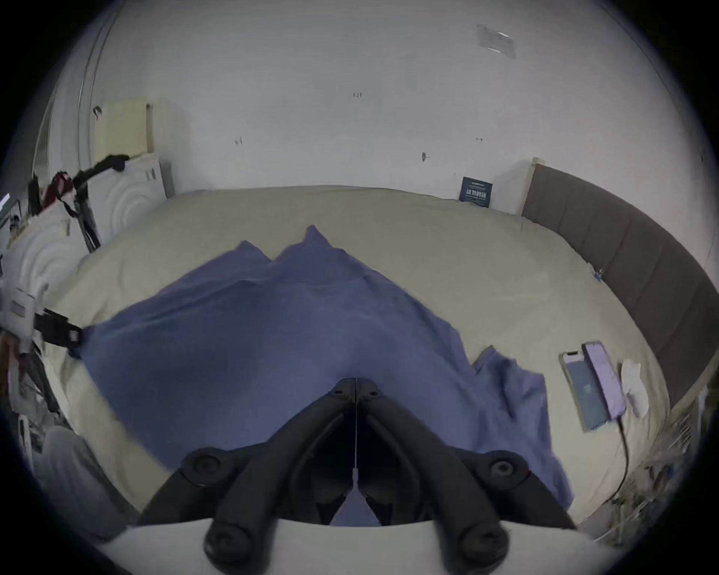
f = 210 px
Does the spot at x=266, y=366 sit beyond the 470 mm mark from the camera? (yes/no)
no
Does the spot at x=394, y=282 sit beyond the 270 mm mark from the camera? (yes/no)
yes
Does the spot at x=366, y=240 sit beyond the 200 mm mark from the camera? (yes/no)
yes
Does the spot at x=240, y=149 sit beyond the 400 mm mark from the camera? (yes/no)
yes
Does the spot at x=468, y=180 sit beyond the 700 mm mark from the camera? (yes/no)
yes
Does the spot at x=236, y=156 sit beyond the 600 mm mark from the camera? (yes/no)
yes
